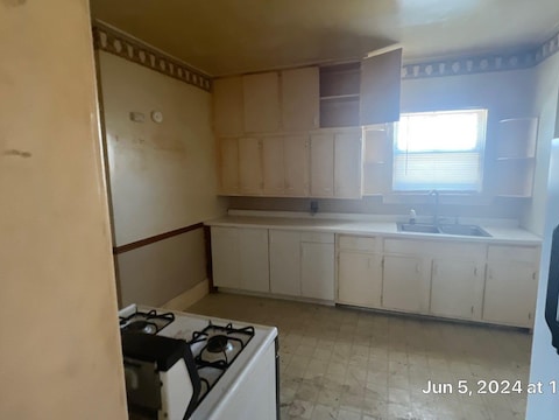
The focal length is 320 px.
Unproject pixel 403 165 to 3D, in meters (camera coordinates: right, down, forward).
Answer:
(1.32, -0.48, 3.31)

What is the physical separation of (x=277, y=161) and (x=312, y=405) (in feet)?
7.72

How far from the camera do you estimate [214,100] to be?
12.0ft

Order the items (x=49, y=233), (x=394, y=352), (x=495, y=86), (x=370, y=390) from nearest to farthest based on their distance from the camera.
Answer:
(x=49, y=233) → (x=370, y=390) → (x=394, y=352) → (x=495, y=86)

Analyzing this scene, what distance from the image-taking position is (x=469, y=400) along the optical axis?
1.95 meters

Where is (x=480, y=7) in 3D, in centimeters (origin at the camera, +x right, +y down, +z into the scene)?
(134, -134, 205)

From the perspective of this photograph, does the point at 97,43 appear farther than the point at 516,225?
No

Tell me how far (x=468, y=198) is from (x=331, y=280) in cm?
161

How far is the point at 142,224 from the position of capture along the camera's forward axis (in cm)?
279

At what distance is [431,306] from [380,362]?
2.82ft

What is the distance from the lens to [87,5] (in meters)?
0.48

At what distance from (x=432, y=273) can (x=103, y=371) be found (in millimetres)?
2863

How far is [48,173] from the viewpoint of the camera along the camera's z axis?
0.44 metres

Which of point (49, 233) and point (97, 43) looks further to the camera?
point (97, 43)

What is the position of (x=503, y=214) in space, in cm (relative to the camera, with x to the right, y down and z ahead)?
(222, 4, 304)

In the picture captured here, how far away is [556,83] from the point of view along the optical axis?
7.78 ft

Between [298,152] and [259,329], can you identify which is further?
[298,152]

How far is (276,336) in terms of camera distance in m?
1.36

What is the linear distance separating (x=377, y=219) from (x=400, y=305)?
0.92 meters

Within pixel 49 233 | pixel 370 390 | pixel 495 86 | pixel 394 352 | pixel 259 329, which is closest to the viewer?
pixel 49 233

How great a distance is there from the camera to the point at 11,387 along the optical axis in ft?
1.30

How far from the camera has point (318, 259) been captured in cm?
322

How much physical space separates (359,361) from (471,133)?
2389mm
